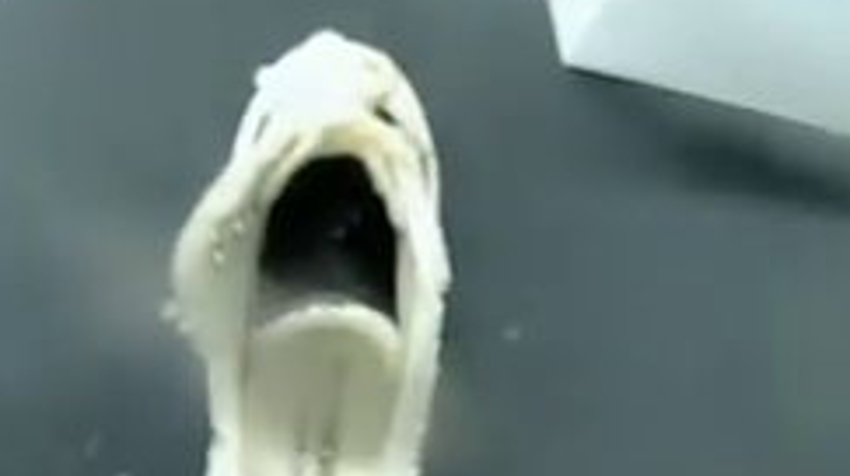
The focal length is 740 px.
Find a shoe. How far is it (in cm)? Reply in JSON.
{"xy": [313, 257], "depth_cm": 27.9}
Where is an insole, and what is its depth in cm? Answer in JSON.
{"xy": [320, 362], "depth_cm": 27.5}
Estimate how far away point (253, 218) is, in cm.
26.7
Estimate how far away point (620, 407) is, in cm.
37.0
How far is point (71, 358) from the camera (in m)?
0.30
